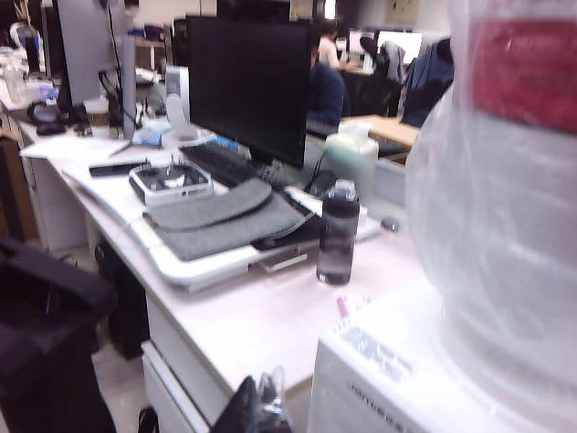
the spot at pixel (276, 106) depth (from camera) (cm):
101.0
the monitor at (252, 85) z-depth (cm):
106.3
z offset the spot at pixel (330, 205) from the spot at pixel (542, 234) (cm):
52.0
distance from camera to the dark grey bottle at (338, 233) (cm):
77.3
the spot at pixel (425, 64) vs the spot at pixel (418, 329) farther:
spot at pixel (425, 64)
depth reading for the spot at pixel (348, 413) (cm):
37.5
